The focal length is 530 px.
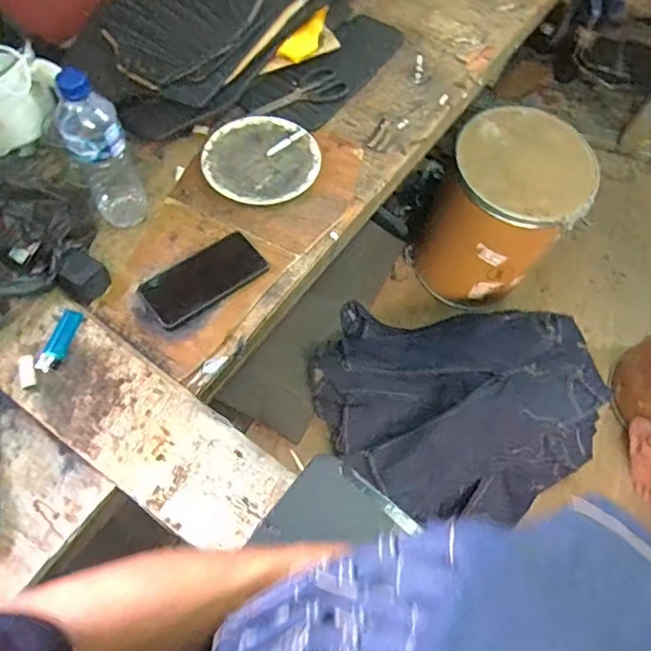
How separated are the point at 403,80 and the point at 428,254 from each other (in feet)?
2.82

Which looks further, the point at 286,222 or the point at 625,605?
the point at 286,222

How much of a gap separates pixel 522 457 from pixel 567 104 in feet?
4.86

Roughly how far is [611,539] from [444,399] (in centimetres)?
116.1

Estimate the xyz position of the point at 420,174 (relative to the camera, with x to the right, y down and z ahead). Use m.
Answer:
(0.313, -0.500, 1.763)

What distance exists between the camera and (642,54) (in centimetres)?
225.5

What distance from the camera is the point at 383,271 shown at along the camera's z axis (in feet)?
5.84

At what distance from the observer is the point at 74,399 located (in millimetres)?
624

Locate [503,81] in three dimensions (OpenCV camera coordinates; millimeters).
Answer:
(663, -904, 1980)

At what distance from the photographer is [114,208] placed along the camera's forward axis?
0.76 meters

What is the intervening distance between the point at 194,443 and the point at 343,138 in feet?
1.74

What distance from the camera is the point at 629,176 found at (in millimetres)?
2051

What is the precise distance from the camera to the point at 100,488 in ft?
1.95

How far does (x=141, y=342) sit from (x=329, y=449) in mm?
878

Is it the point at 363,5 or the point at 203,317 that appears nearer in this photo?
the point at 203,317

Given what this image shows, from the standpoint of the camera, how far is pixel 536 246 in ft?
4.94

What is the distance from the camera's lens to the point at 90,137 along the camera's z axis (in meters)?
0.62

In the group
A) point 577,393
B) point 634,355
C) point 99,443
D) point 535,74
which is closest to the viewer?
point 99,443

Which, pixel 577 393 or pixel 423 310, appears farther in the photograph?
pixel 423 310

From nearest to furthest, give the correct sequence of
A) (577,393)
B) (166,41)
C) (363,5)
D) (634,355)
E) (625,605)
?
1. (625,605)
2. (166,41)
3. (363,5)
4. (577,393)
5. (634,355)

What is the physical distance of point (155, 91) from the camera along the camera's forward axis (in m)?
0.78

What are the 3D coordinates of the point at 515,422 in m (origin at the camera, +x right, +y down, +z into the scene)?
(0.476, 0.243, 1.337)

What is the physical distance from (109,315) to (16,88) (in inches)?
13.45
